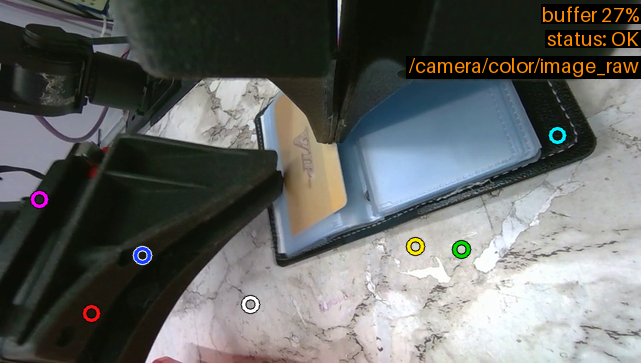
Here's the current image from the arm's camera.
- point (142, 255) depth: 14.1 cm.
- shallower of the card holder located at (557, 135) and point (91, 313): The card holder located at (557, 135).
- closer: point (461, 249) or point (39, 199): Point (461, 249).
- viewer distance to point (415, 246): 13.5 cm.
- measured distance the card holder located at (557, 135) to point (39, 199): 20.2 cm.
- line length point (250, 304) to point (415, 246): 13.5 cm.
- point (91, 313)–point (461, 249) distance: 14.6 cm.
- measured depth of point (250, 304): 22.1 cm.
